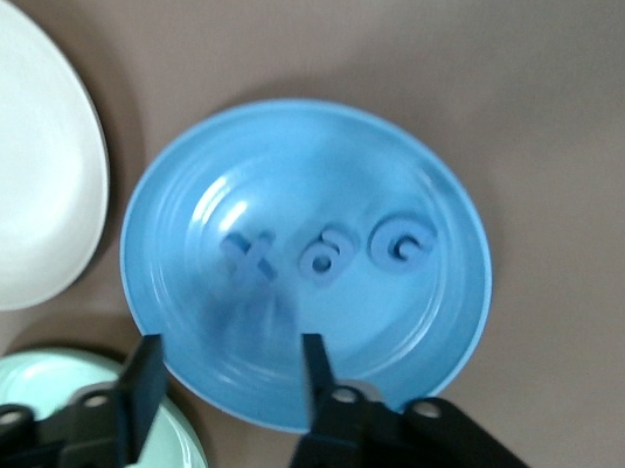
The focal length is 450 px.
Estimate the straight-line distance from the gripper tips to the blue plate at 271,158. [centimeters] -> The fingertips are 11.3 centimeters from the blue plate at 271,158.
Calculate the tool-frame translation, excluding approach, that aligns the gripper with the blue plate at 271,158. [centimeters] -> The sideways and vertical offset from the gripper's axis to the blue plate at 271,158 is 1.7 centimeters right and 6.7 centimeters up.
